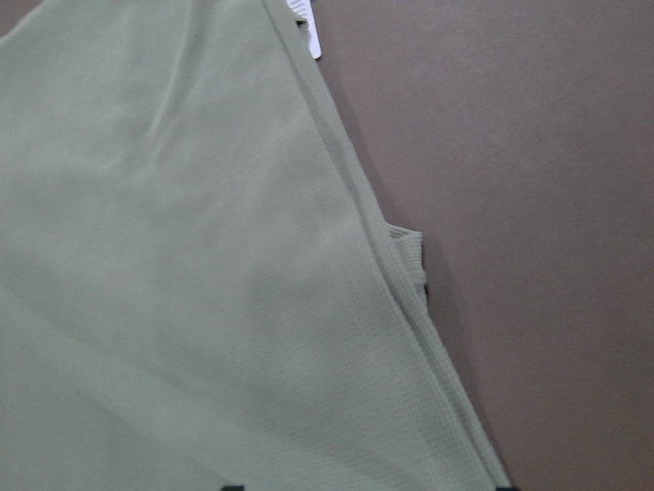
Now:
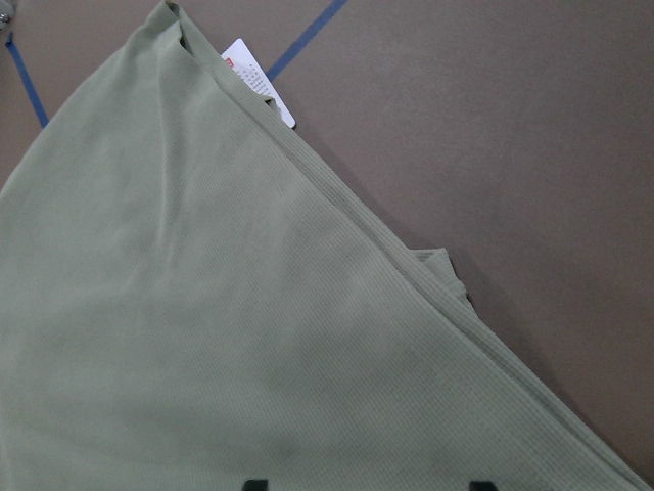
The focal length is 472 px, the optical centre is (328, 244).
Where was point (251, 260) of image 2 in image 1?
[233, 182]
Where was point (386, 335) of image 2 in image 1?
[336, 298]
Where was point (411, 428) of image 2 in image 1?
[328, 391]
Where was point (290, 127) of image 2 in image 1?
[314, 58]
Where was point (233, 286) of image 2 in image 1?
[208, 202]
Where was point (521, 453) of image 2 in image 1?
[419, 448]
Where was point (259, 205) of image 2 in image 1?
[257, 128]
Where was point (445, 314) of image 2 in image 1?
[397, 297]
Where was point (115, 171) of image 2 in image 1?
[130, 45]
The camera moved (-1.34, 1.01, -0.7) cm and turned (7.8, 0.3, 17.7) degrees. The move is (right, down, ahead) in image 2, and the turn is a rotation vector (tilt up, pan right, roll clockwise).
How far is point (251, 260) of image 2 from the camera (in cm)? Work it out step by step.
Same point in image 1: (233, 182)
Lens distortion: small
Without the rotation = (233, 182) rotated by (-7.8, -0.3, -17.7) degrees = (226, 278)
Shift in x = 226 − 251 = -25 px
Pixels from centre = 226 − 328 = -102 px
Depth = (focal length × move right − pixels from centre × move ahead) ÷ shift = (472 × (-1.34) − (-102) × (-0.7)) ÷ (-25) = (-632.48 − 71.4) ÷ (-25) = -703.88 ÷ (-25) = 28.2 cm
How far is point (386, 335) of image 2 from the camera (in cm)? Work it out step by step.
Same point in image 1: (336, 298)
Lens distortion: small
Without the rotation = (336, 298) rotated by (-7.8, -0.3, -17.7) degrees = (360, 359)
Shift in x = 360 − 386 = -26 px
Pixels from centre = 360 − 328 = 32 px
Depth = (focal length × move right − pixels from centre × move ahead) ÷ shift = (472 × (-1.34) − 32 × (-0.7)) ÷ (-26) = (-632.48 − (-22.4)) ÷ (-26) = -610.08 ÷ (-26) = 23.5 cm
